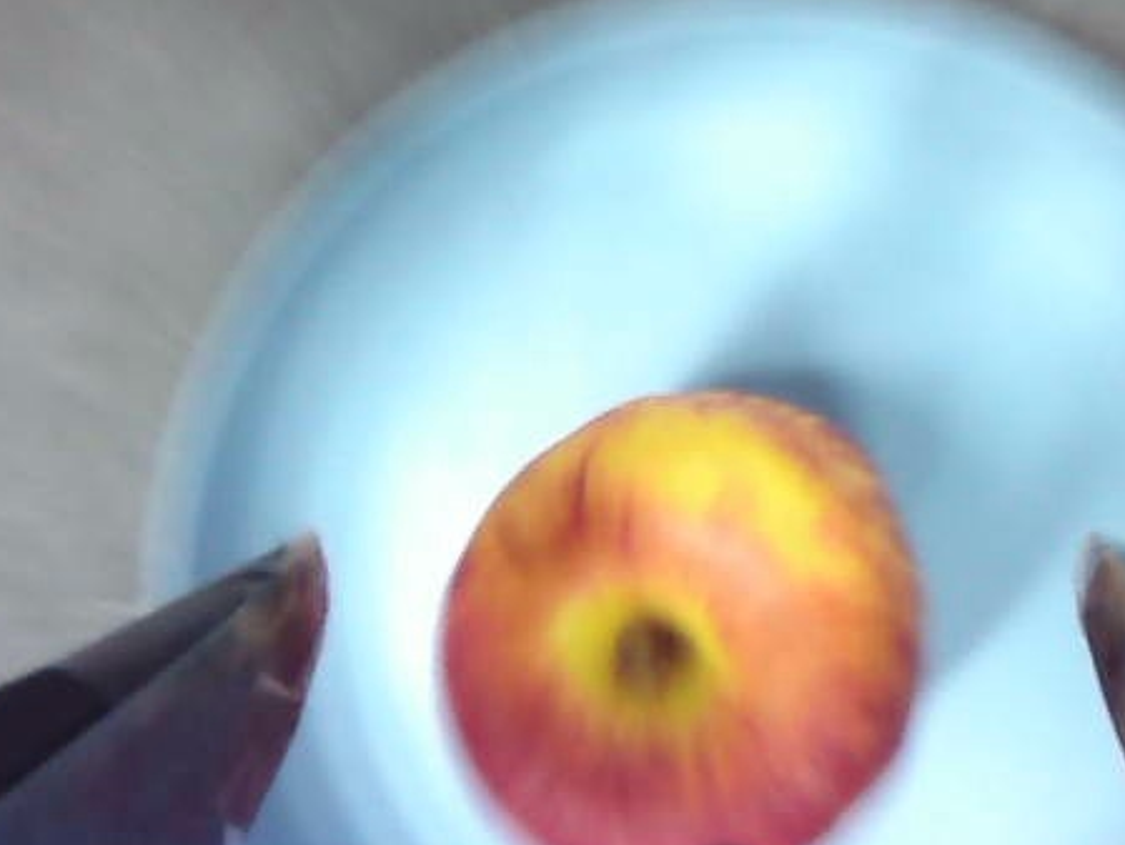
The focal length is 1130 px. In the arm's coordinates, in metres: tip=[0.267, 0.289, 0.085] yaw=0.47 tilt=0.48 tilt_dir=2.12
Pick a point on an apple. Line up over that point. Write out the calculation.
Apple: at (677, 628)
Spot straight below the gripper: (707, 565)
Error right in the picture ≈ -0.004 m
Error up in the picture ≈ -0.008 m
Picture right, in the arm's axes = (cos(yaw), sin(yaw)) = (cos(0.47), sin(0.47)) = (0.892, 0.453)
Picture up, in the arm's axes = (-sin(yaw), cos(yaw)) = (-0.453, 0.892)
Move = error right × picture right + error up × picture up = -0.004 × (0.892, 0.453) + (-0.008) × (-0.453, 0.892) = (0.000, -0.009) m
Target = tip + move = (0.267, 0.289) + (0.000, -0.009) = (0.267, 0.280) m
Distance to move = √(0.000² + (-0.009)²) = 0.009 m
Lined up to begin with (within 0.02 m)? 0.009 < 0.02, so yes
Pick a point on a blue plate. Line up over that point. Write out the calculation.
Blue plate: at (1091, 327)
Spot straight below the gripper: (707, 565)
Error right in the picture ≈ 0.066 m
Error up in the picture ≈ 0.037 m
Picture right, in the arm's axes = (cos(yaw), sin(yaw)) = (cos(0.47), sin(0.47)) = (0.892, 0.453)
Picture up, in the arm's axes = (-sin(yaw), cos(yaw)) = (-0.453, 0.892)
Move = error right × picture right + error up × picture up = 0.066 × (0.892, 0.453) + 0.037 × (-0.453, 0.892) = (0.042, 0.063) m
Target = tip + move = (0.267, 0.289) + (0.042, 0.063) = (0.309, 0.352) m
Distance to move = √(0.042² + 0.063²) = 0.076 m
Lined up to begin with (within 0.02 m)? 0.076 ≥ 0.02, so no
